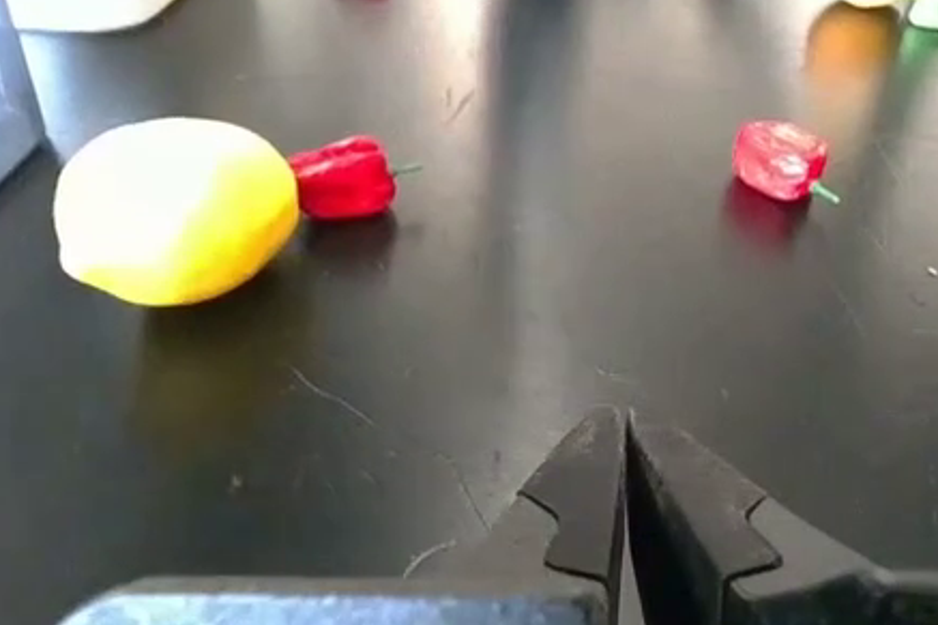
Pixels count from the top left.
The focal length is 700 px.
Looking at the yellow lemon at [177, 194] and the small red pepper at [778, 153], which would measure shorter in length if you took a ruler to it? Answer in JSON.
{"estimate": "small red pepper"}

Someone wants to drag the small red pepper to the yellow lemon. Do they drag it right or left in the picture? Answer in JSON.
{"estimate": "left"}

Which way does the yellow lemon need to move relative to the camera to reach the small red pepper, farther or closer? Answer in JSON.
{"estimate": "farther"}

